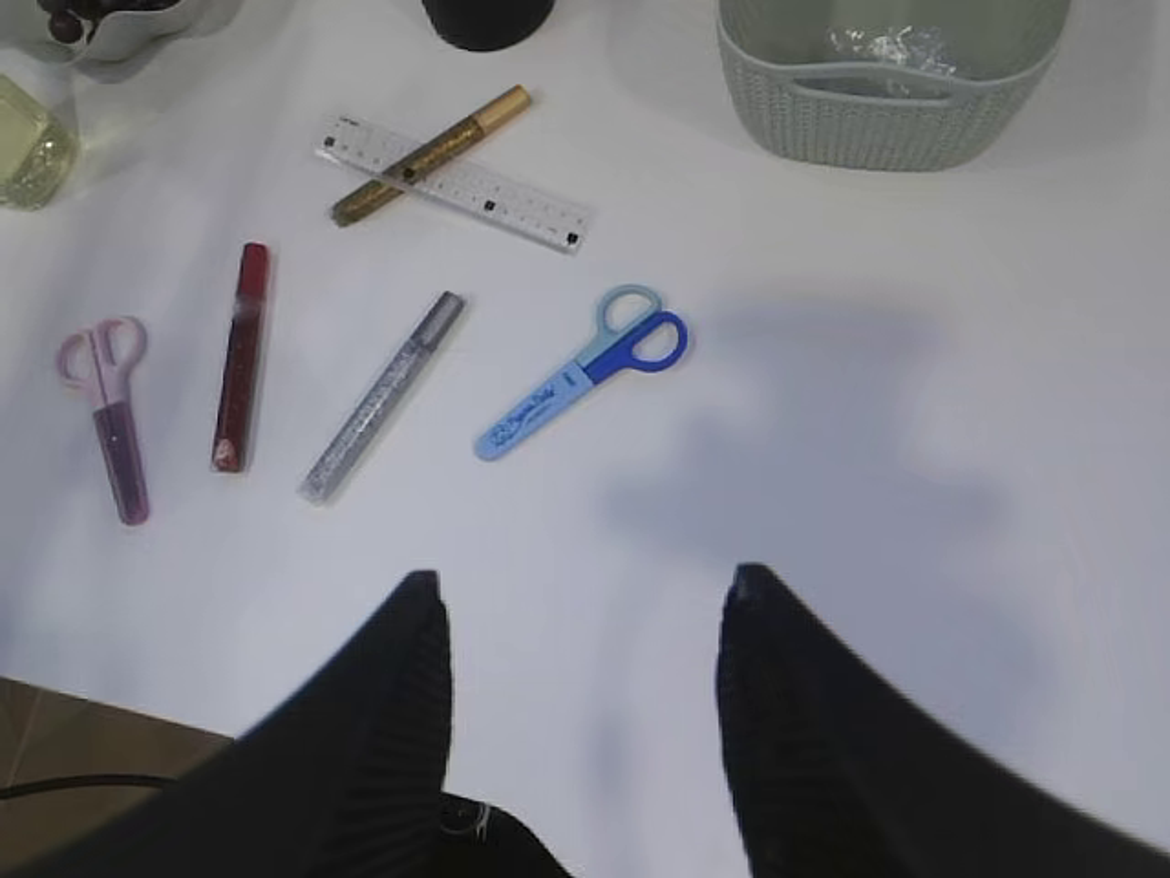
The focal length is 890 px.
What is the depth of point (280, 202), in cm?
52.1
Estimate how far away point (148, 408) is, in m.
0.494
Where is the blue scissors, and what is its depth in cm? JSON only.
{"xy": [607, 355], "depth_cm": 45.2}
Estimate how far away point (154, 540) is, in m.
0.470
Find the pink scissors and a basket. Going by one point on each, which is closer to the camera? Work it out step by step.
Pink scissors: pixel (92, 364), depth ~ 50.1 cm
Basket: pixel (794, 105), depth ~ 41.0 cm
Compare the depths: 41.0 < 50.1
Closer: basket
